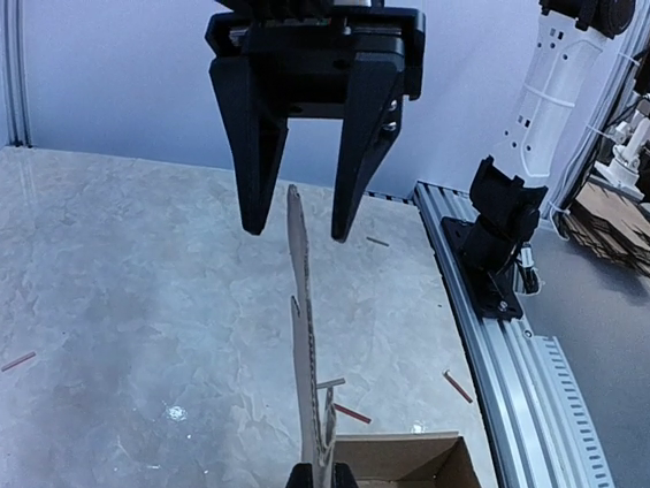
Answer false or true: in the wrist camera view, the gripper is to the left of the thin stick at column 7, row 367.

False

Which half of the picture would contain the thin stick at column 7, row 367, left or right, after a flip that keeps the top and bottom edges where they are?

Right

